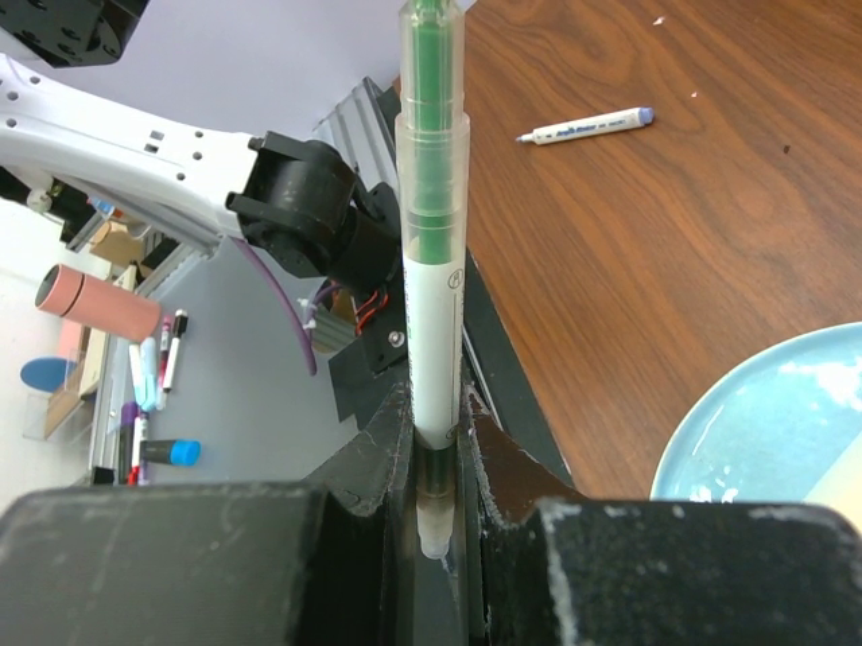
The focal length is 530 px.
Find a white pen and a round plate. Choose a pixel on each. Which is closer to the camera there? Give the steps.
White pen: at (636, 117), depth ≈ 37.1 cm
Round plate: at (771, 429), depth ≈ 25.6 cm
Depths: 25.6 < 37.1
Closer to the camera: round plate
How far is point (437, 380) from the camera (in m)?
0.104
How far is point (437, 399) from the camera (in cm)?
10.7
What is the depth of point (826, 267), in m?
0.274
